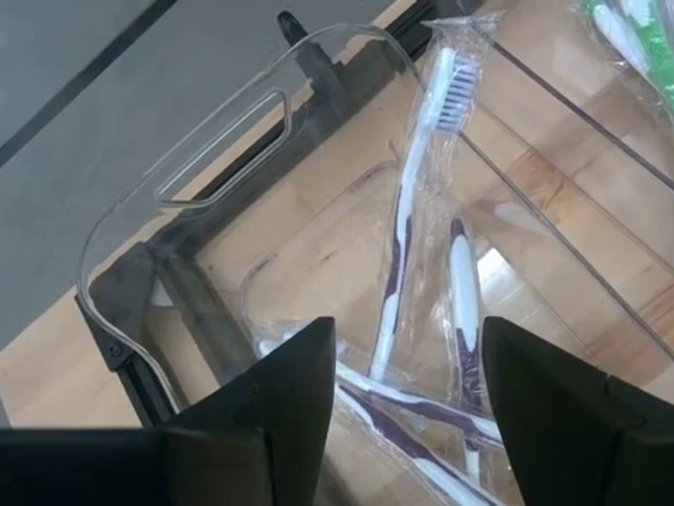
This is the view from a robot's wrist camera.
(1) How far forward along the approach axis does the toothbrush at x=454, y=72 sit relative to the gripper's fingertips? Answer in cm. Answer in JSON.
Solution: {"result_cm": 8}
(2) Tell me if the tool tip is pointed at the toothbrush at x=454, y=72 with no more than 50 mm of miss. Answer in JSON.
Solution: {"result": false}
